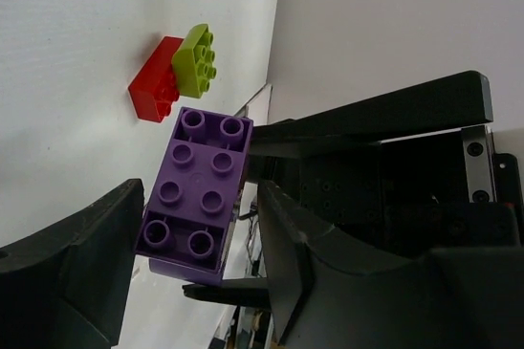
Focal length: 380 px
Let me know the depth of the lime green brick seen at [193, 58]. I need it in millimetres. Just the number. 263
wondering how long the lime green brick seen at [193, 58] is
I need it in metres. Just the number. 0.050
